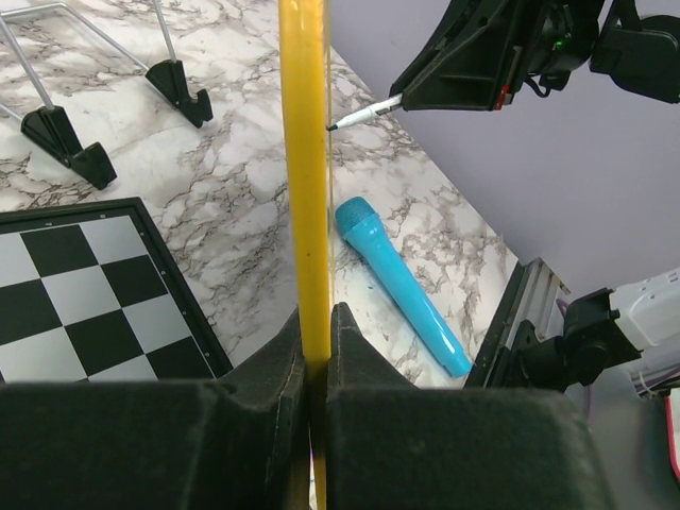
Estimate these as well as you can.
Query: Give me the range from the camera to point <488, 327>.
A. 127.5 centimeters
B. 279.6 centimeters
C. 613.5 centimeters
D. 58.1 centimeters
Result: D.
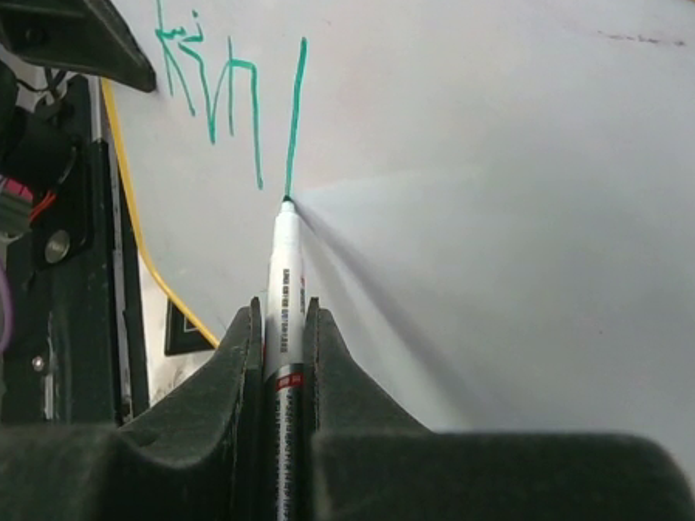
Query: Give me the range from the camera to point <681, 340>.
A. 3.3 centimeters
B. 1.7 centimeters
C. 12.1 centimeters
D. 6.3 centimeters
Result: C.
